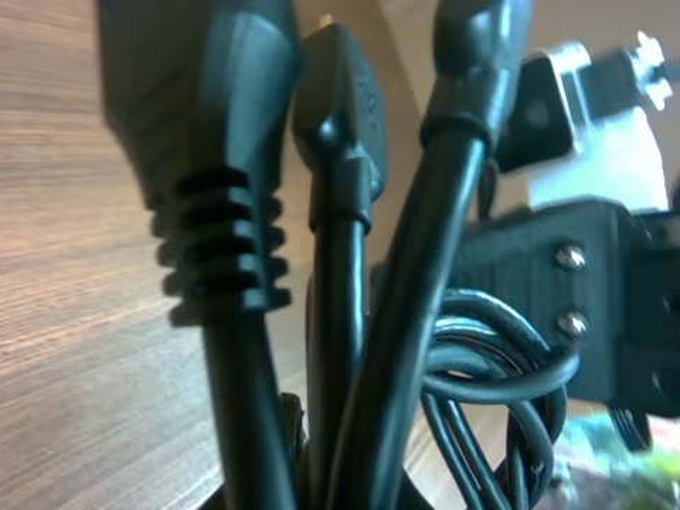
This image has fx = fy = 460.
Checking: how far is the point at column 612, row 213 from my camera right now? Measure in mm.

148 millimeters from the camera.

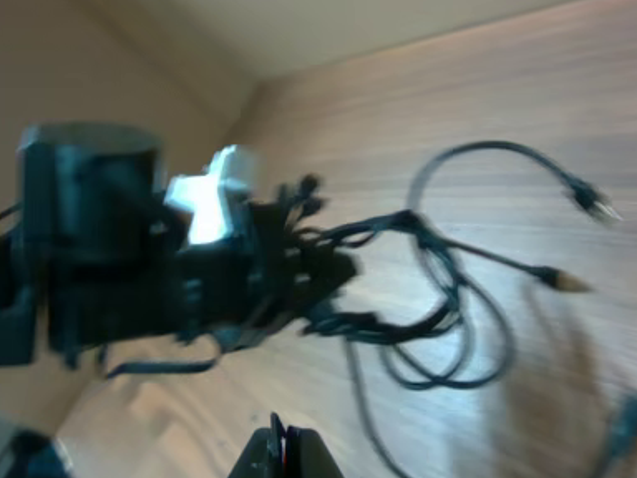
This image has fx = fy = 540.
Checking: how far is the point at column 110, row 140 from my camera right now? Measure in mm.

269 millimeters from the camera.

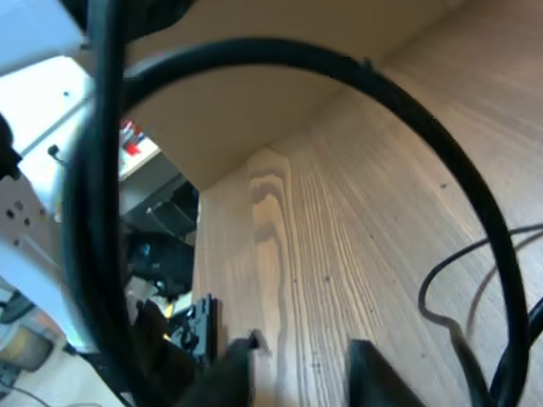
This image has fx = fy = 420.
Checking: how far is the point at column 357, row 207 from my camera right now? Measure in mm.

597 millimeters from the camera.

